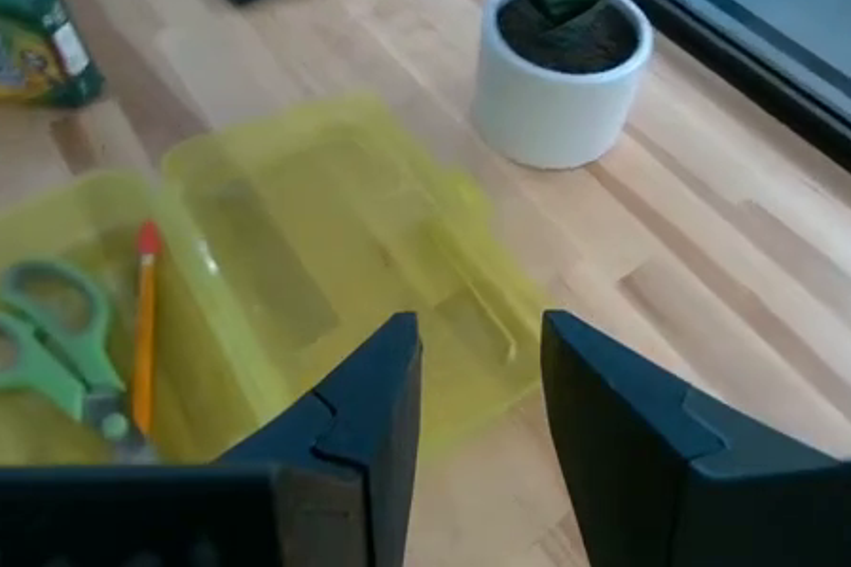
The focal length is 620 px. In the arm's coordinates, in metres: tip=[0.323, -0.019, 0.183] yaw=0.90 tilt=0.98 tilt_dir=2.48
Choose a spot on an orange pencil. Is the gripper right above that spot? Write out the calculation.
Orange pencil: pixel (146, 241)
Spot straight below the gripper: (456, 535)
Offset right in the image: about -0.167 m
Offset up in the image: about 0.143 m
Image right, in the arm's axes = (cos(yaw), sin(yaw)) = (cos(0.90), sin(0.90)) = (0.622, 0.783)
Image up, in the arm's axes = (-sin(yaw), cos(yaw)) = (-0.783, 0.622)
Move = offset right * image right + offset up * image up = -0.167 * (0.622, 0.783) + 0.143 * (-0.783, 0.622) = (-0.216, -0.042) m
New position = tip + move = (0.323, -0.019) + (-0.216, -0.042) = (0.107, -0.061) m
Distance to move = sqrt((-0.216)^2 + (-0.042)^2) = 0.220 m
Lined up (within 0.02 m)? 0.220 >= 0.02, so no
